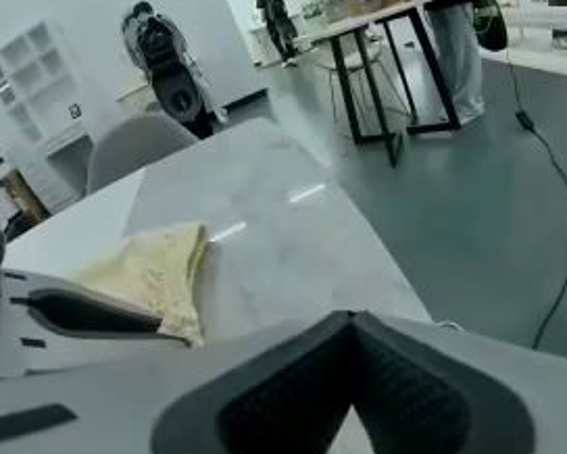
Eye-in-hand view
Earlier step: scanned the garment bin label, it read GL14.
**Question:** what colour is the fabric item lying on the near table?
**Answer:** It's pale yellow.

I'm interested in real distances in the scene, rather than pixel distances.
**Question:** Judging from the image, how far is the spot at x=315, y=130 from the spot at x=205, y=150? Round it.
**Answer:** roughly 1.9 m

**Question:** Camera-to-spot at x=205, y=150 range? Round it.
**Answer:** roughly 0.5 m

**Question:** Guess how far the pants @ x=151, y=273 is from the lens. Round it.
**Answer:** roughly 0.3 m

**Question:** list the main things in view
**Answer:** tables, cloth item, chairs, shelf unit, robot, cable, gripper

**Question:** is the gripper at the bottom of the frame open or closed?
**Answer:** closed, tips touching

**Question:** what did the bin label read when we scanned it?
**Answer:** The bin label read GL14.

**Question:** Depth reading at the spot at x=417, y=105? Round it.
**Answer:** roughly 2.0 m

